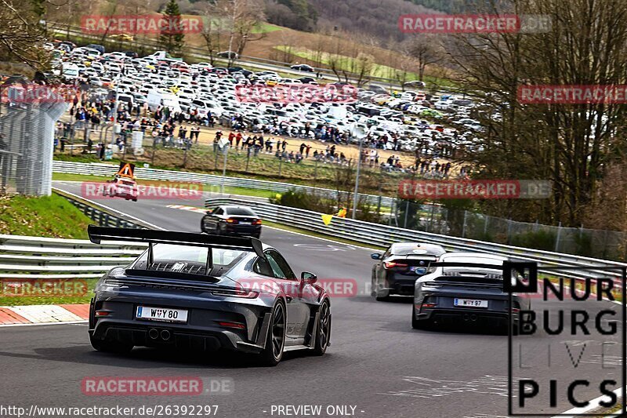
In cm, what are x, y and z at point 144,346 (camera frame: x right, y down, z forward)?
(-166, 135, 922)

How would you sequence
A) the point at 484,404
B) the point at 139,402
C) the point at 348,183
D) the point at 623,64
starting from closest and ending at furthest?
the point at 139,402 → the point at 484,404 → the point at 623,64 → the point at 348,183

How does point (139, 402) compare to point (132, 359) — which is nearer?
point (139, 402)

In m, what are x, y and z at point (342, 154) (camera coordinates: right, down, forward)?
(2.11, -4.05, 69.31)

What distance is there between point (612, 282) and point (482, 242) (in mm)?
29050

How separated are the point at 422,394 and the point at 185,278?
8.31 ft

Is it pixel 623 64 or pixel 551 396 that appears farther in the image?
pixel 623 64

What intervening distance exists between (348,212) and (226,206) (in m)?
10.7

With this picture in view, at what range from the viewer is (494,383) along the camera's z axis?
9508mm

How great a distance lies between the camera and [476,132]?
139 feet

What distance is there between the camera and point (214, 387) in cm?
770

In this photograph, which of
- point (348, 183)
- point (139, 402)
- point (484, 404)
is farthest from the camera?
point (348, 183)

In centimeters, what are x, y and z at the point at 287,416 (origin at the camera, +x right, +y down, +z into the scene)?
(-19, 150, 679)

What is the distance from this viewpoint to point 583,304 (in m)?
6.67

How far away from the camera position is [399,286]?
20.9 meters

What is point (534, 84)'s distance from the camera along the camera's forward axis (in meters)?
40.7

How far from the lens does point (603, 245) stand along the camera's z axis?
1257 inches

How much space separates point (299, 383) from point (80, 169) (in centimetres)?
5421

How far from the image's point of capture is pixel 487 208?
4203 cm

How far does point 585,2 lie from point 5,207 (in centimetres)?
2692

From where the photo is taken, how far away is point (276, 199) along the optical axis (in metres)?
55.0

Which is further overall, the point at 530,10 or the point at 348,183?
the point at 348,183

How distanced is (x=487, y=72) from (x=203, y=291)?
34.3 m
